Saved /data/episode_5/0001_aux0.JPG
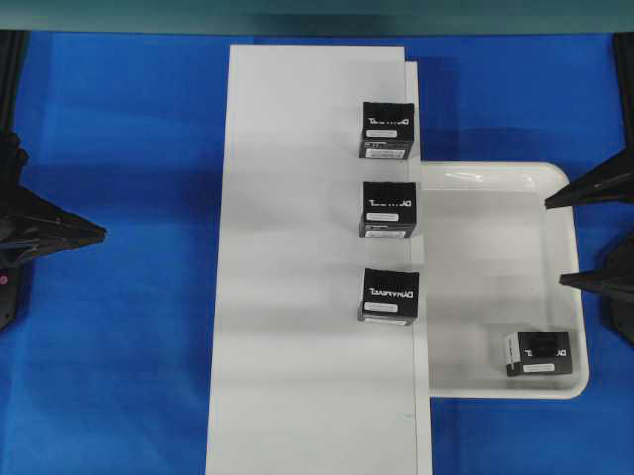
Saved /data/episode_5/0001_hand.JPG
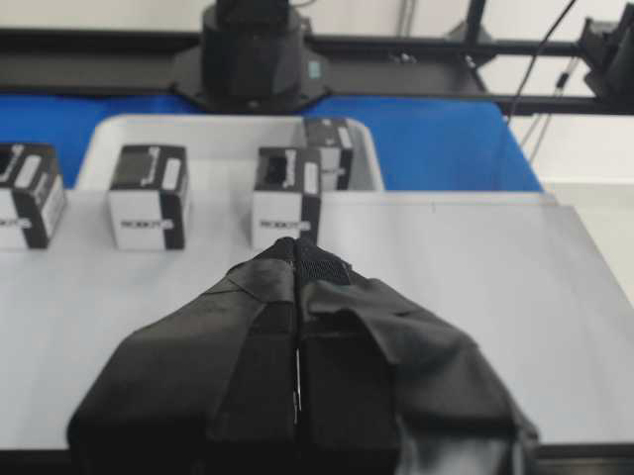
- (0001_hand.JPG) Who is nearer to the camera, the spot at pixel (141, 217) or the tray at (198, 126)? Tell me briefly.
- The spot at pixel (141, 217) is the nearer one.
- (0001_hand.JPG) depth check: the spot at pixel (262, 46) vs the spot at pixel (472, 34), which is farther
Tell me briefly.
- The spot at pixel (472, 34) is the farther one.
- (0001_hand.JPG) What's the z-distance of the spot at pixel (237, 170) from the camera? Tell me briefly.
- It's roughly 65.6 cm from the lens.
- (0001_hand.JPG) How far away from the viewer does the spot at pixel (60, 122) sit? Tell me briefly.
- About 70.9 cm from the camera.
